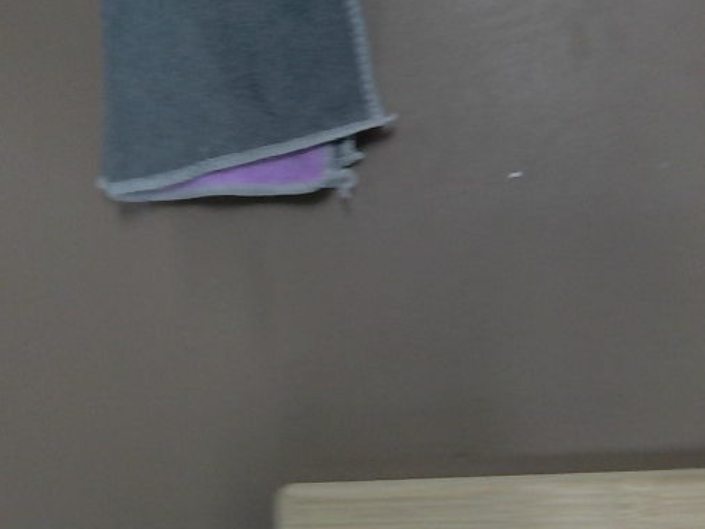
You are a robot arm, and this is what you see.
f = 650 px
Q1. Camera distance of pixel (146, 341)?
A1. Looks like 313 millimetres.

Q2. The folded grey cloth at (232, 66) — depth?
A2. Depth: 313 millimetres.

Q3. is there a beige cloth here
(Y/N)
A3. N.

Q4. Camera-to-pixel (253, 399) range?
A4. It's roughly 300 millimetres from the lens.

